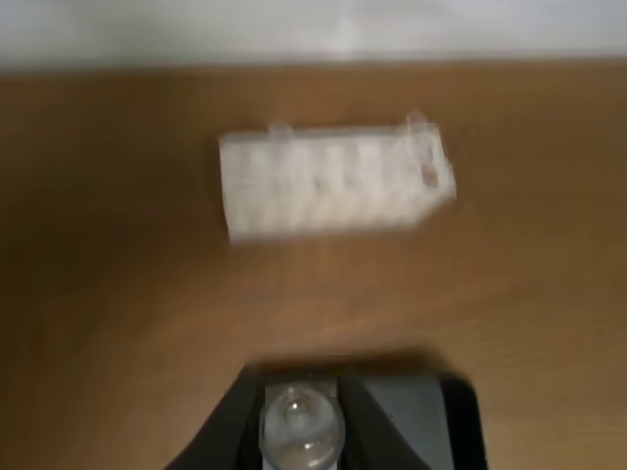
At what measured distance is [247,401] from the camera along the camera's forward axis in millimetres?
79

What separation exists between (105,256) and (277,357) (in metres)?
0.174

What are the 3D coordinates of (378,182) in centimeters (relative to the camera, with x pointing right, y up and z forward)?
(5.3, 4.4, 35.3)

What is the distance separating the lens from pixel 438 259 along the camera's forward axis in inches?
16.09

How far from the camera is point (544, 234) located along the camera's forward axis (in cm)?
43.2

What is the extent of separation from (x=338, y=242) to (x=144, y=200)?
0.183m

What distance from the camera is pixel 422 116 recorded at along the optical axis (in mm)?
444

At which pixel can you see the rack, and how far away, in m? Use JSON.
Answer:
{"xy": [333, 183], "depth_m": 0.344}

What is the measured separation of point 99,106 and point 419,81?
32.6 centimetres

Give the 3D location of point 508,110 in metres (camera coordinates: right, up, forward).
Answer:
(0.210, 0.135, 0.462)

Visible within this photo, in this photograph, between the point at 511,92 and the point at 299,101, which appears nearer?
the point at 299,101

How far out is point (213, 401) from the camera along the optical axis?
348mm

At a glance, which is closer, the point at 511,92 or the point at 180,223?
the point at 180,223

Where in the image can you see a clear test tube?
[306, 427]

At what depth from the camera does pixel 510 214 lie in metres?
0.432

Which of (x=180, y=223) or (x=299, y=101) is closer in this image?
(x=180, y=223)

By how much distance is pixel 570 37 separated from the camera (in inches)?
19.49

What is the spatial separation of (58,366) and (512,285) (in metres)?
0.412

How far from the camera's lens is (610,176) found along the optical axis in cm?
46.0
